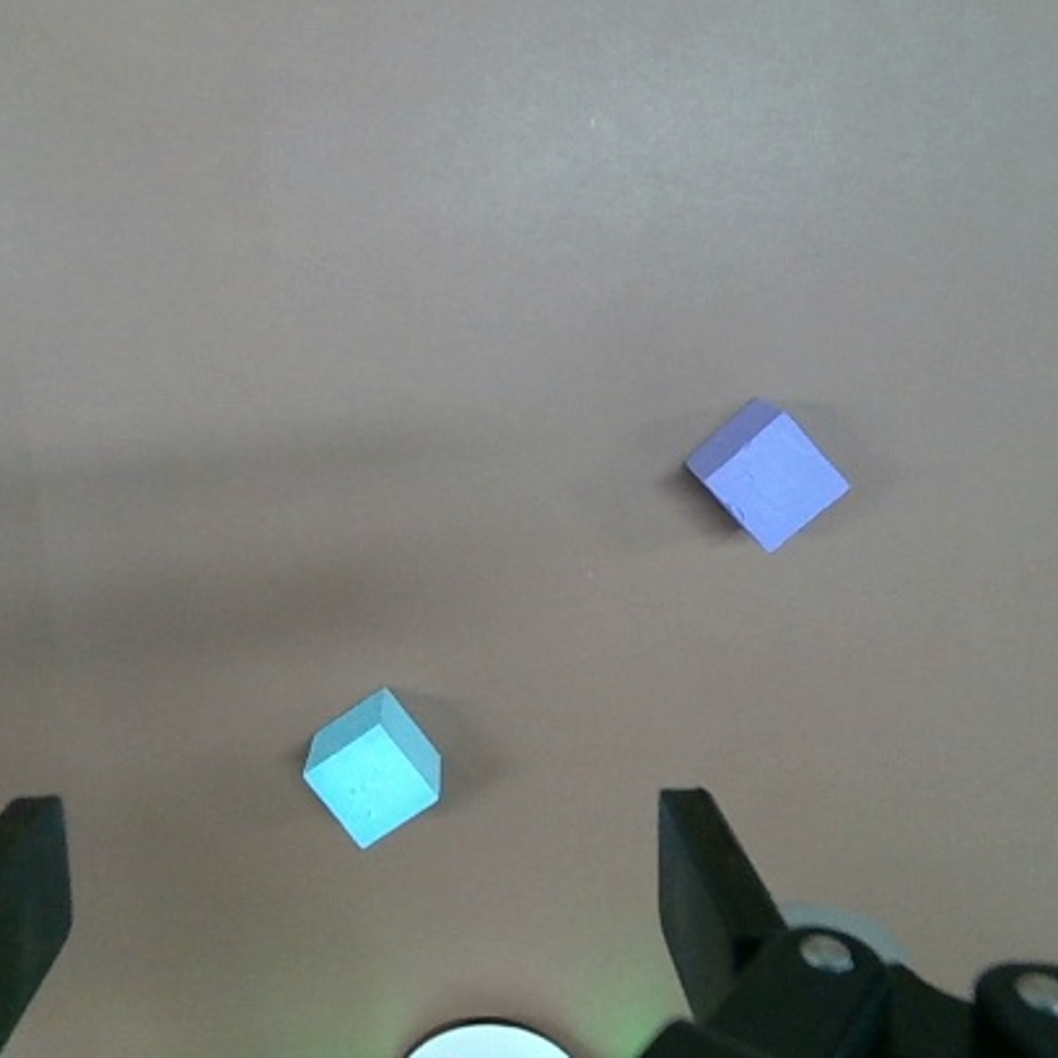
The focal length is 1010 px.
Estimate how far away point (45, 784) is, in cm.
68.1
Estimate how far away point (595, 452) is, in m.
0.625
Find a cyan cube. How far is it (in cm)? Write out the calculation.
Location: (377, 766)
Opposite edges: (335, 719), (411, 817)
Apparent size = √((411 - 335)² + (817 - 719)²) = 124 px
Physical size ≈ 7.8 cm
Distance from the camera = focal length × physical size / apparent size = 1010 × 7.8 / 124 = 63.5 cm
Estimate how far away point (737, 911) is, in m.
0.115
